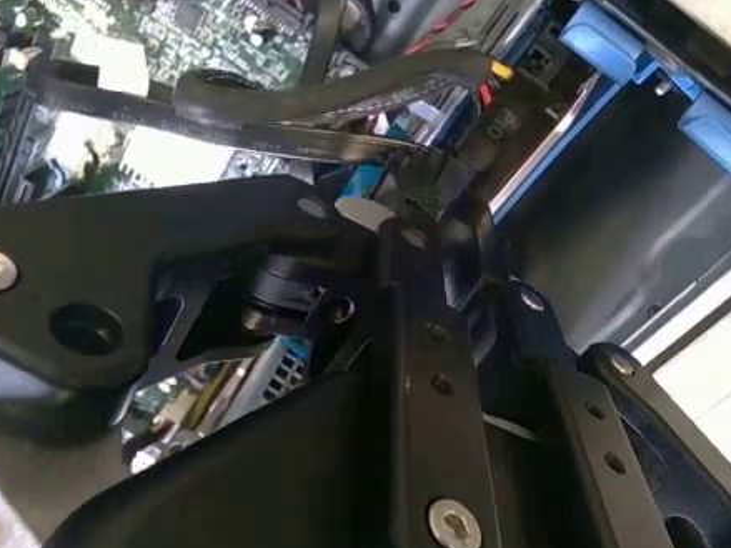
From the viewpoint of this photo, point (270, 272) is 4.1 in away.
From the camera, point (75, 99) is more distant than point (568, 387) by 2.3 in.
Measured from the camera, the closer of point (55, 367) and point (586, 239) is point (55, 367).
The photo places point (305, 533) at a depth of 2.6 in.
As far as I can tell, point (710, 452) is 3.9 in from the camera.
